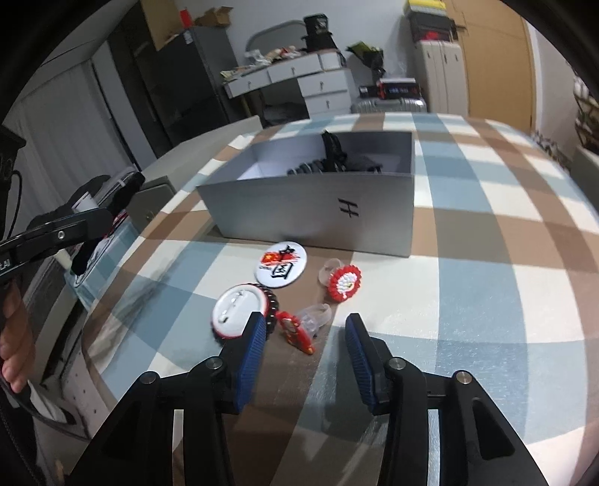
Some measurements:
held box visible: false
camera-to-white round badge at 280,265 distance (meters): 0.171
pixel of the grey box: 347,207
